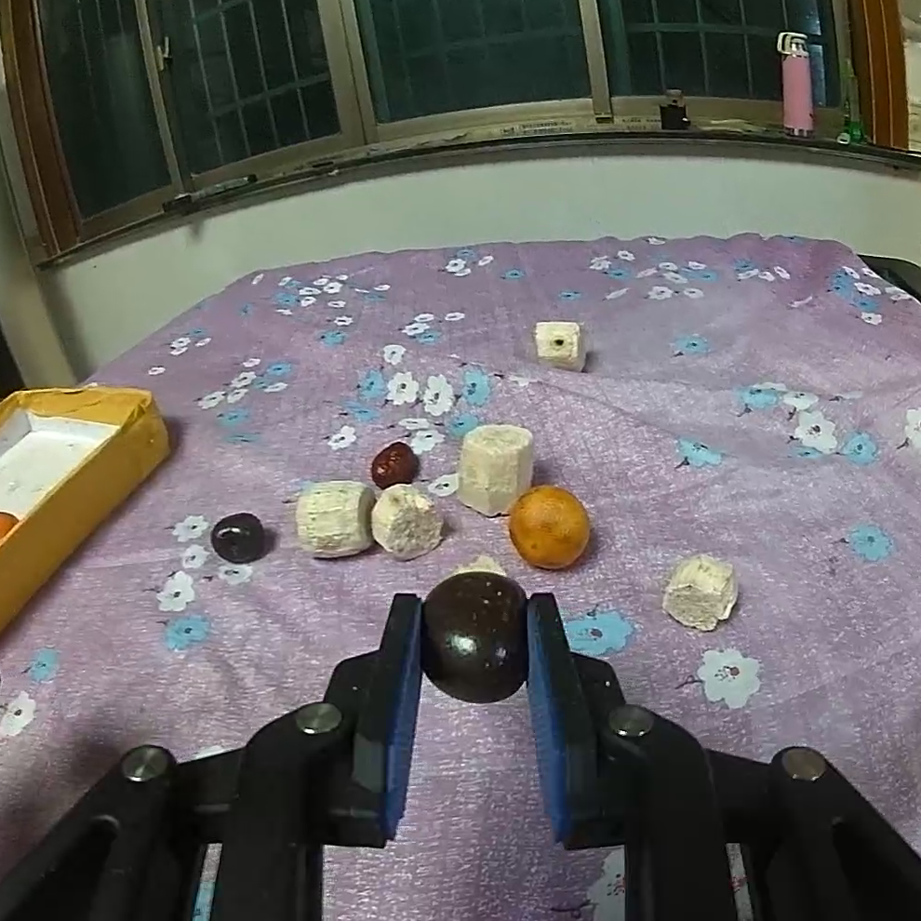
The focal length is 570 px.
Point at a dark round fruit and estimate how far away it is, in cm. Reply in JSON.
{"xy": [475, 638], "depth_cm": 10.6}
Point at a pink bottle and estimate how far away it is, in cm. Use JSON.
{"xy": [797, 84], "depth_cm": 82.8}
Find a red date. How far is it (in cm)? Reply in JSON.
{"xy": [393, 463], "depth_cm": 27.5}
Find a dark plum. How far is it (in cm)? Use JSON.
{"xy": [238, 537], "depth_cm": 24.2}
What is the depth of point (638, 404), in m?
0.30
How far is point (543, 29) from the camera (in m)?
1.04
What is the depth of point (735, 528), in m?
0.22
